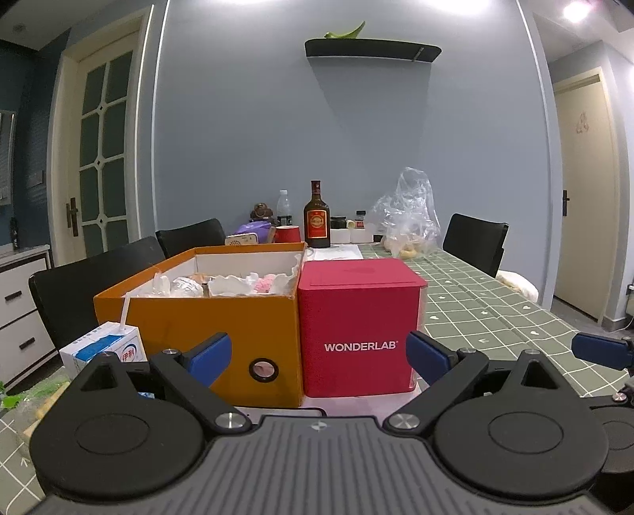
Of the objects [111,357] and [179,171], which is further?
[179,171]

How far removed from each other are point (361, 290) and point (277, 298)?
0.232 ft

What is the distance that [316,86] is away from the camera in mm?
1102

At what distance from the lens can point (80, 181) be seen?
1336 millimetres

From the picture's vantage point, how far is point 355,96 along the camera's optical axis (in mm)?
1110

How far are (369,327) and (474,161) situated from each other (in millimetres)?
1235

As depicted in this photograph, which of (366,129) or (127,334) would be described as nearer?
(127,334)

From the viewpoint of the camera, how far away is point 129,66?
45.44 inches

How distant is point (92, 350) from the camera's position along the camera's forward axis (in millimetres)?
153

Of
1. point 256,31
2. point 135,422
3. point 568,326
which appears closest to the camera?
point 135,422

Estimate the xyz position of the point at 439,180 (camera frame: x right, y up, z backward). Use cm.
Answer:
(52.3, 36.9, -118.4)

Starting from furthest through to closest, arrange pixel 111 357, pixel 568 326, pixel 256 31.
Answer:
pixel 256 31 → pixel 568 326 → pixel 111 357

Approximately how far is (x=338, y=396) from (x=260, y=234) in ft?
2.595

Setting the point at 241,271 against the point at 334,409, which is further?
the point at 241,271

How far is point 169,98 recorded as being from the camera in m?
1.111

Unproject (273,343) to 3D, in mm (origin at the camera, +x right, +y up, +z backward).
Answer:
(-38, -64, -235)

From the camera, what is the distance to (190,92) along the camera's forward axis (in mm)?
1105

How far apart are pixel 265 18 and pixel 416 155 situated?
971 mm

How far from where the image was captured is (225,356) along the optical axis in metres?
0.129

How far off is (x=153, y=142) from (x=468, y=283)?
139.5 cm

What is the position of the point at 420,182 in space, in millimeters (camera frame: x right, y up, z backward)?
(397, 325, -1096)

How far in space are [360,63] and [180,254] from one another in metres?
1.143

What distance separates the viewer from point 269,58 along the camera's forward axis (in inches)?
42.05
